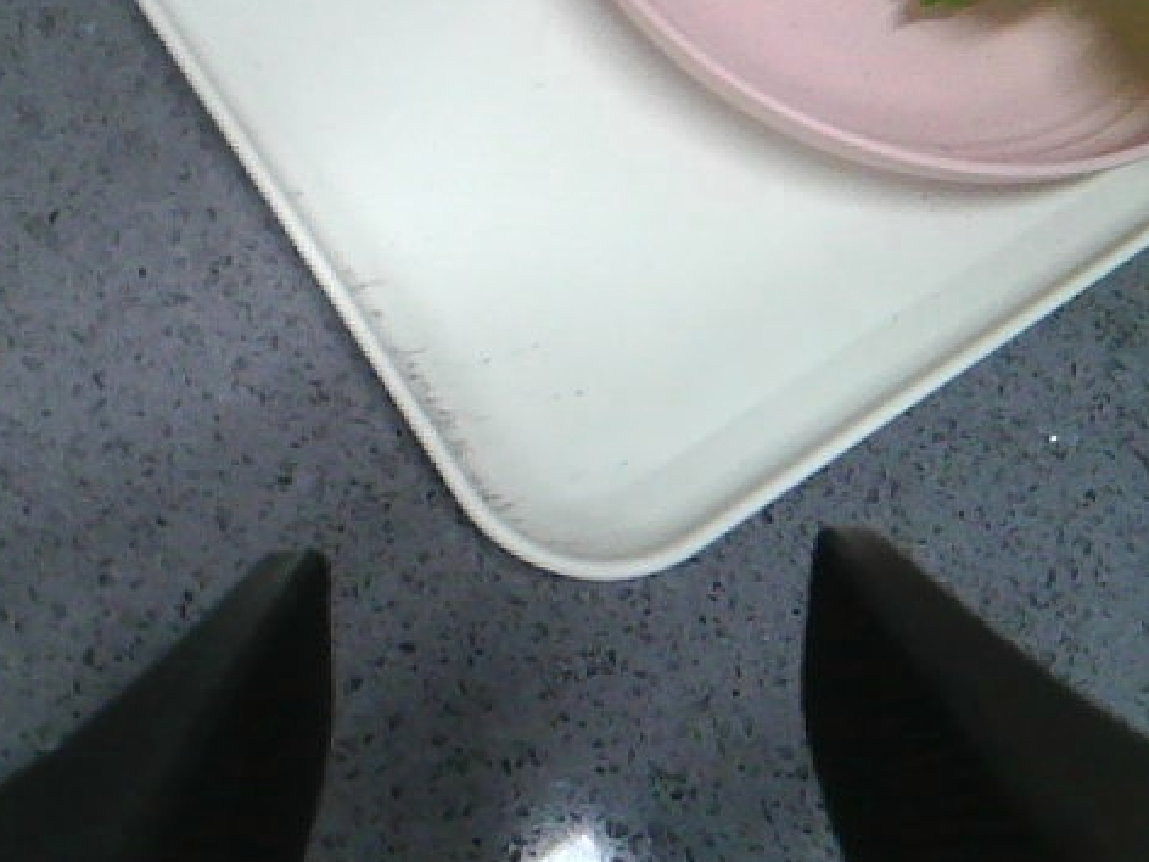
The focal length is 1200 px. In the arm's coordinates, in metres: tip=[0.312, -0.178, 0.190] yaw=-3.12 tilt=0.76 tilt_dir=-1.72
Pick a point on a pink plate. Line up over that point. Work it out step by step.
Pink plate: at (1045, 81)
Spot straight below the gripper: (444, 690)
Offset right in the picture ≈ 0.143 m
Offset up in the picture ≈ 0.146 m
Picture right, in the arm's axes = (cos(yaw), sin(yaw)) = (cos(-3.12), sin(-3.12)) = (-1.000, -0.022)
Picture up, in the arm's axes = (-sin(yaw), cos(yaw)) = (0.022, -1.000)
Move = offset right * picture right + offset up * picture up = 0.143 * (-1.000, -0.022) + 0.146 * (0.022, -1.000) = (-0.140, -0.149) m
New position = tip + move = (0.312, -0.178) + (-0.140, -0.149) = (0.172, -0.327) m
Distance to move = sqrt((-0.140)^2 + (-0.149)^2) = 0.204 m
Lined up to begin with (within 0.02 m)? 0.204 >= 0.02, so no
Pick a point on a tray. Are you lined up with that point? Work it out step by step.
Tray: at (634, 308)
Spot straight below the gripper: (444, 690)
Offset right in the picture ≈ 0.038 m
Offset up in the picture ≈ 0.080 m
Picture right, in the arm's axes = (cos(yaw), sin(yaw)) = (cos(-3.12), sin(-3.12)) = (-1.000, -0.022)
Picture up, in the arm's axes = (-sin(yaw), cos(yaw)) = (0.022, -1.000)
Move = offset right * picture right + offset up * picture up = 0.038 * (-1.000, -0.022) + 0.080 * (0.022, -1.000) = (-0.036, -0.081) m
New position = tip + move = (0.312, -0.178) + (-0.036, -0.081) = (0.276, -0.259) m
Distance to move = sqrt((-0.036)^2 + (-0.081)^2) = 0.089 m
Lined up (within 0.02 m)? 0.089 >= 0.02, so no
